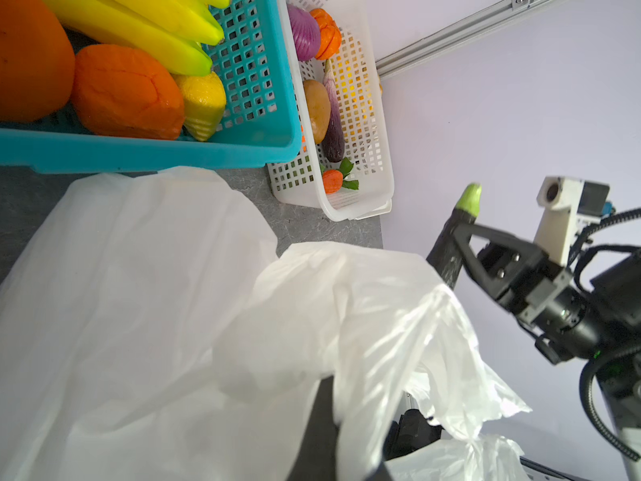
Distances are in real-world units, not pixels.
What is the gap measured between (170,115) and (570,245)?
386 millimetres

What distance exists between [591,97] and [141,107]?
794 millimetres

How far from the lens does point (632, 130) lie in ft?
1.67

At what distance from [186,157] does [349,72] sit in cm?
42.4

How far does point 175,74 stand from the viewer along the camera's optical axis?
9.45 inches

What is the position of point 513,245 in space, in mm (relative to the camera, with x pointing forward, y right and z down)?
(257, 191, 4)

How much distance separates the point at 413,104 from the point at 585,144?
38.9 cm

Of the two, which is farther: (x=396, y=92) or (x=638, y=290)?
(x=396, y=92)

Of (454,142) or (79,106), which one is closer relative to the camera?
(79,106)

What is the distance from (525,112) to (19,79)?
795 mm

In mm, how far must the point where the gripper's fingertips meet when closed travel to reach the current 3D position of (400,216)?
725

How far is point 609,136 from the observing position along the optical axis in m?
0.53

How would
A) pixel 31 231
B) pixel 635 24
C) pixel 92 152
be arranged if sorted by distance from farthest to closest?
pixel 635 24 → pixel 31 231 → pixel 92 152

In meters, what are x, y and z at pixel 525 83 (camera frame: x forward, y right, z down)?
(0.588, 0.466, -0.334)

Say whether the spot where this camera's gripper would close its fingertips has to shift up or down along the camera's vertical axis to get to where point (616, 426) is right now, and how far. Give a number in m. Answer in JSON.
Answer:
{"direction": "down", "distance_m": 0.116}

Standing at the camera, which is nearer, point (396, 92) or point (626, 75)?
point (626, 75)

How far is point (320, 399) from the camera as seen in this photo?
7.9 centimetres

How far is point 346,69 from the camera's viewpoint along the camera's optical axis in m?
0.50

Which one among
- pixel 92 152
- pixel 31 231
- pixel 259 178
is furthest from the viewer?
pixel 259 178

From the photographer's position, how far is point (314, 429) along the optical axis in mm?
69

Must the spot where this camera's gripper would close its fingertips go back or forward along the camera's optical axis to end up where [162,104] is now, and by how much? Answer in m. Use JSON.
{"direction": "forward", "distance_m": 0.116}

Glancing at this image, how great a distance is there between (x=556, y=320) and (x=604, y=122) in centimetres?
54.5

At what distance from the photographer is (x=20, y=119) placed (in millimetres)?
169

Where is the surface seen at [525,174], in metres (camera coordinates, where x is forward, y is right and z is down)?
(0.608, 0.480, -0.144)

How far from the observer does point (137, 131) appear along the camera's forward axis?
0.686 feet

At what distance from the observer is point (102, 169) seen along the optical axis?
14.2 centimetres

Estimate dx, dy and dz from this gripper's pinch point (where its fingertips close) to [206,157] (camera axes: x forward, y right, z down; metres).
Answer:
(0.094, -0.081, -0.103)
